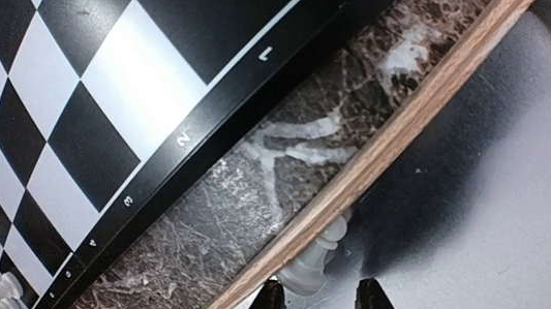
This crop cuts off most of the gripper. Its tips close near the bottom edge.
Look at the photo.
Side of the tray near [504, 227] with respect to the end effector: left or right? Right.
in gripper frame, up/down to the tray near [504, 227]? (Unit: m) Up by 0.018 m.
